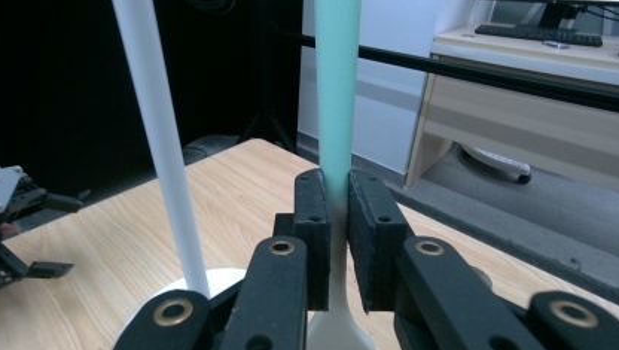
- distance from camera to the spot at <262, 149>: 74.7 centimetres
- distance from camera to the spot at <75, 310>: 39.1 centimetres
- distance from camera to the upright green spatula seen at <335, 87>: 8.4 centimetres
